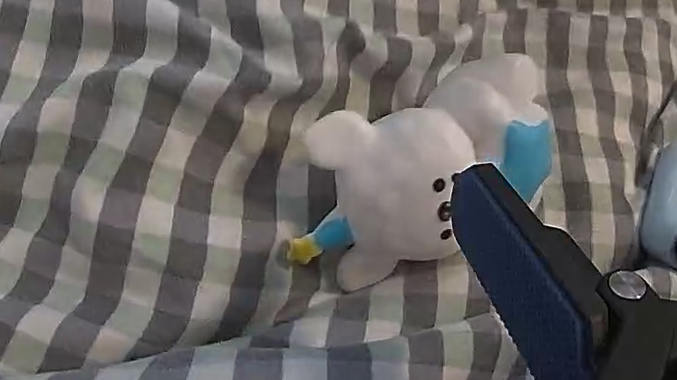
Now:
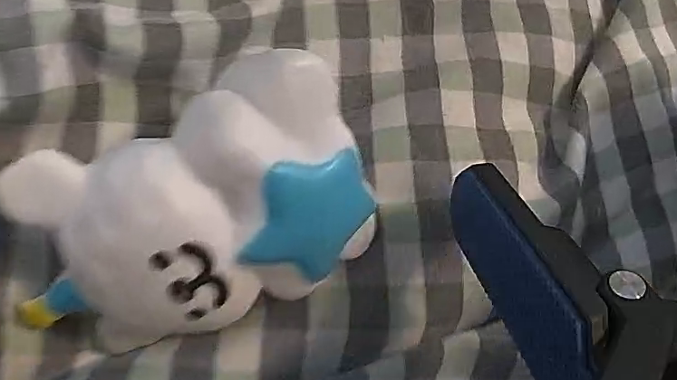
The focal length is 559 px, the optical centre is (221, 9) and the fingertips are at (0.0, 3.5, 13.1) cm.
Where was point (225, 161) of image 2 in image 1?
[483, 116]
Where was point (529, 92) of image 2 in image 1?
[632, 116]
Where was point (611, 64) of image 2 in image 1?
out of view
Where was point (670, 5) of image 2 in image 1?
out of view
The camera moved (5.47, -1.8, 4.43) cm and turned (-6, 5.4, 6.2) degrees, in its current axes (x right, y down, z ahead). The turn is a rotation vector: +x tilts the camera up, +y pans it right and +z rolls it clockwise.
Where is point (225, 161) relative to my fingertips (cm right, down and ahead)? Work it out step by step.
Same point in image 1: (483, 116)
Lens distortion: too large to triangulate
Depth by eye ≈ 9.4 cm
Right of the camera = (x - centre x) · depth / focal length = (225 - 221) · 9.4 / 559 = 0.1 cm
Down from the camera = (y - centre y) · depth / focal length = (161 - 9) · 9.4 / 559 = 2.6 cm
From the fingertips = (right, down, depth) - fingertips = (0.1, 2.6, 9.4) - (0.0, 3.5, 13.1) = (0.1, -0.9, -3.7) cm
Between the fingers? maybe
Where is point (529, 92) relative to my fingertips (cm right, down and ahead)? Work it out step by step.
Same point in image 1: (632, 116)
Lens distortion: large, but it mostly cancels out here
Corrected for the turn = (632, 116) rotated by (6, -5.4, -6.2) degrees = (558, 13)
Parallax in y = 13 - 92 = -79 px
Pixels from centre = 13 - 9 = 4 px
Depth = (focal length · move down - pixels from centre · move ahead) / parallax = (559 · (-1.8) - 4 · 4.43) / (-79) = (-1006.2 - 17.72) / (-79) = -1023.92 / (-79) = 13.0 cm
Right of the camera ≈ 8.1 cm
Down from the camera ≈ 2.2 cm
From the fingertips = (right, down, depth) - fingertips = (8.1, 2.2, 13.0) - (0.0, 3.5, 13.1) = (8.1, -1.3, -0.1) cm
Between the fingers? no
